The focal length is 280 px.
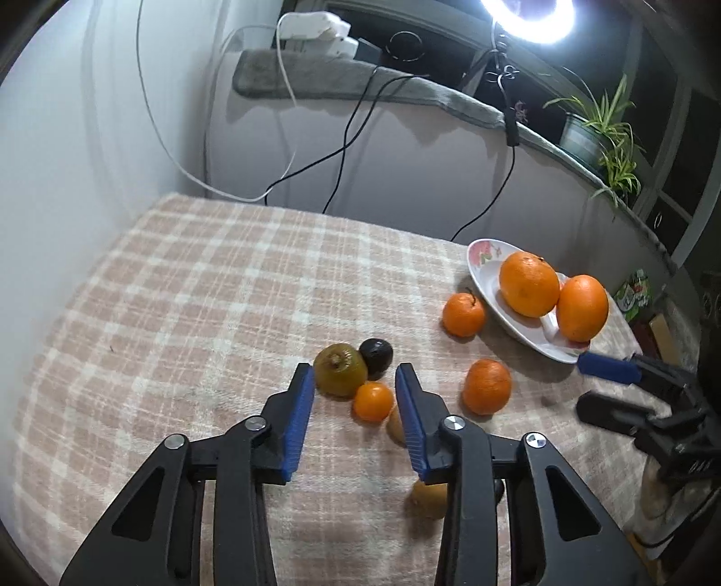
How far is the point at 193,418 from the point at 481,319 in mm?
219

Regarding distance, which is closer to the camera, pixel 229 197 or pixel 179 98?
pixel 179 98

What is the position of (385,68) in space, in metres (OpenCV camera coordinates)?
(0.043, -0.338, 0.300)

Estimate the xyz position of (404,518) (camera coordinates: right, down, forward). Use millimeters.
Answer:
(27, 119, 116)

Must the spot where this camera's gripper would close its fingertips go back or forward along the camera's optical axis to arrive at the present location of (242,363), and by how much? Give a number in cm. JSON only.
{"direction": "forward", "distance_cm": 3.2}

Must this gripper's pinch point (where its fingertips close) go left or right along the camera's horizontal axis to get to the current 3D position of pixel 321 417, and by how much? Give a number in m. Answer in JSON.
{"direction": "left", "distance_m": 0.020}

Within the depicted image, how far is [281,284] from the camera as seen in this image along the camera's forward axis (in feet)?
0.719

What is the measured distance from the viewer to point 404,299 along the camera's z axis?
0.243m

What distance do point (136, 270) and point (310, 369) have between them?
0.643 ft

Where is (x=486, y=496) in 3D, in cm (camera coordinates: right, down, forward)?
(3.0, 4.5, 4.7)

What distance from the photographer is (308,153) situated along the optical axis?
0.399 m

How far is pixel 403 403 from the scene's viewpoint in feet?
0.323

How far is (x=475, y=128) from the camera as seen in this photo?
361 mm

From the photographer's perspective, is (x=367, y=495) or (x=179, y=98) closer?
(x=367, y=495)

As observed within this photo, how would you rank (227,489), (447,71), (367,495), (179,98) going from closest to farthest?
(227,489)
(367,495)
(179,98)
(447,71)

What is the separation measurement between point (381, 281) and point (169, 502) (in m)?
0.230

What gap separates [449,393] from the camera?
184 mm

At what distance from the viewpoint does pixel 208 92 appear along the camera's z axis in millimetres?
296

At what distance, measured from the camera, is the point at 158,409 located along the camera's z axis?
12.2 cm

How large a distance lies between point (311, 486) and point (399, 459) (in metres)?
0.053

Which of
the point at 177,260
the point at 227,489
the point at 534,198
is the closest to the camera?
the point at 227,489

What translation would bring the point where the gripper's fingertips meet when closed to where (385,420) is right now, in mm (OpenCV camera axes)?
(19, 39, 28)

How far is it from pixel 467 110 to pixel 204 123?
420 mm

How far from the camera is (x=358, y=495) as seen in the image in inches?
4.81

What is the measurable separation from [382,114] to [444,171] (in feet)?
0.474

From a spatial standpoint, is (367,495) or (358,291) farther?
(358,291)

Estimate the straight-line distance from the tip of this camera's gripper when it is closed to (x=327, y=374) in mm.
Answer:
28
